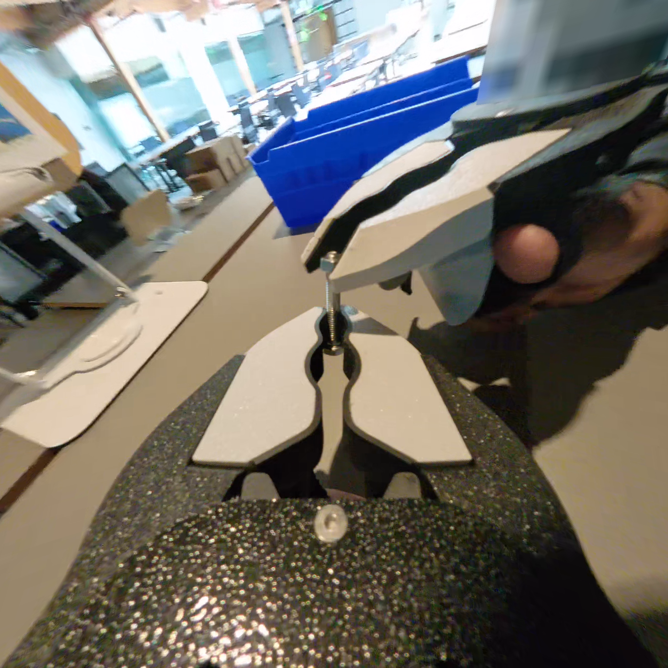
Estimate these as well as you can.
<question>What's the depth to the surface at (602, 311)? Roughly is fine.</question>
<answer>0.19m</answer>
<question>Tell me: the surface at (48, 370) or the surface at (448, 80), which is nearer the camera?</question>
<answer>the surface at (48, 370)</answer>
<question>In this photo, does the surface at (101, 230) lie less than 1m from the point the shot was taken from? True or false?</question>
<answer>false</answer>
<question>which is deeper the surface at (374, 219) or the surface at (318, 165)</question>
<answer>the surface at (318, 165)</answer>
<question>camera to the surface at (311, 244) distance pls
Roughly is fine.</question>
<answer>0.11m</answer>
